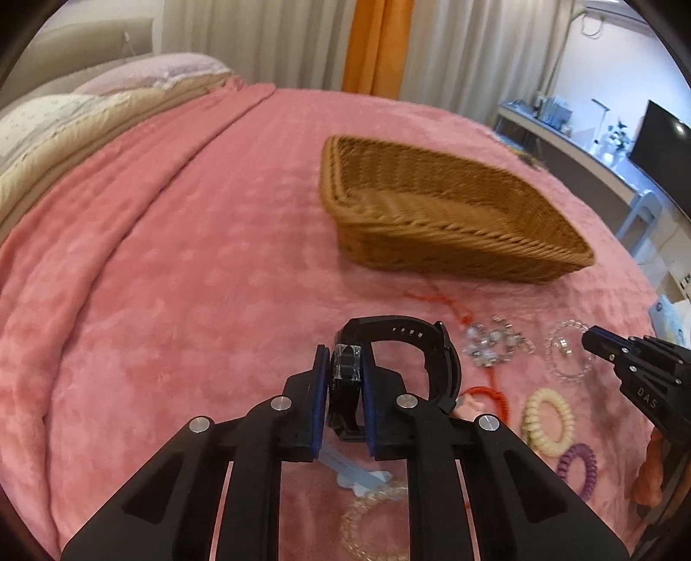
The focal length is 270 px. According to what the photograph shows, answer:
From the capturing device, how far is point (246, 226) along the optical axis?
0.228 metres

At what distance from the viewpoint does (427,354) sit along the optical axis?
13.2 cm

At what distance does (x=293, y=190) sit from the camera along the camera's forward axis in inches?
11.16

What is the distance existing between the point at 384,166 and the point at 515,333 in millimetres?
227

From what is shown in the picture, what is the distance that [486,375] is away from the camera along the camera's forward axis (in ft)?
0.512

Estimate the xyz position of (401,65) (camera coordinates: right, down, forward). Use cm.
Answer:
(39.1, -153.8, 134.5)

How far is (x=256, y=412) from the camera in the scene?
0.070 m

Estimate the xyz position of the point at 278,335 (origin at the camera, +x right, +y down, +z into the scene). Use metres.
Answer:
(-0.041, 0.030, 0.159)

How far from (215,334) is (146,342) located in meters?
0.051

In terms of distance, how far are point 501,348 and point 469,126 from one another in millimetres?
1135

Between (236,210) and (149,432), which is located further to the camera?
(236,210)

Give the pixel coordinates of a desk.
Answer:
(572,147)

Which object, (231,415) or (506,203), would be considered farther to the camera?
(506,203)

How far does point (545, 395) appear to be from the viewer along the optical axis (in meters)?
0.139

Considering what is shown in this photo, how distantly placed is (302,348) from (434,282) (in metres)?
0.122

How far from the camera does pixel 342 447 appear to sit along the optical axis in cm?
11.9

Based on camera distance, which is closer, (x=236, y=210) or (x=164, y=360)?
(x=164, y=360)

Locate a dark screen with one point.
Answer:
(661, 133)

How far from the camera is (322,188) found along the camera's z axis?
17.5cm
